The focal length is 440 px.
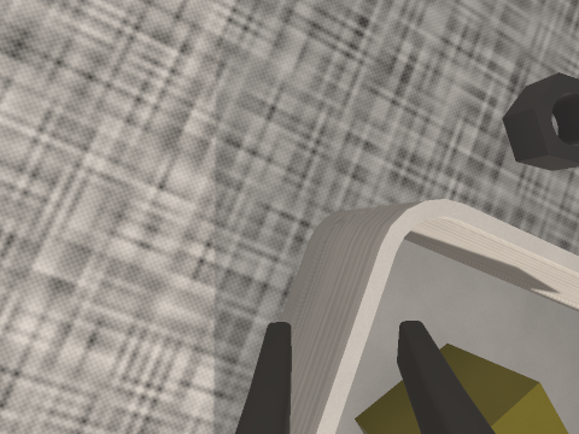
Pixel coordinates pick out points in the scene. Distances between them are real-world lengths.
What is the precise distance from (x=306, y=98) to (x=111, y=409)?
14.5cm

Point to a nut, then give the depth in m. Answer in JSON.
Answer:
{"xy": [569, 117], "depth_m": 0.212}

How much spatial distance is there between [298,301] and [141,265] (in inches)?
2.42

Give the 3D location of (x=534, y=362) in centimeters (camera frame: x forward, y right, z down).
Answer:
(21.0, 11.8, 7.0)

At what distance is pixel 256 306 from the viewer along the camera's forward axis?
0.181 m

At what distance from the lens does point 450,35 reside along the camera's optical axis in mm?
207

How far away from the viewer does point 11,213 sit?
0.530ft

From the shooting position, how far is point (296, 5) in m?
0.189

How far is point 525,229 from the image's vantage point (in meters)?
0.214

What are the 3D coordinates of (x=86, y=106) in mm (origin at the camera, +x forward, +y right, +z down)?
(168, -76, -41)

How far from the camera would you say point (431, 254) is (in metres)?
0.198

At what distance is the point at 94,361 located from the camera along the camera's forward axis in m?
0.167

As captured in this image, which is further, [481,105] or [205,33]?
[481,105]

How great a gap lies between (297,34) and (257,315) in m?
0.119

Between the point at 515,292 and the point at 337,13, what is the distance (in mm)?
153

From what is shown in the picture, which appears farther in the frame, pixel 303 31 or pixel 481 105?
pixel 481 105

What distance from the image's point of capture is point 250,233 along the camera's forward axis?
0.182 m
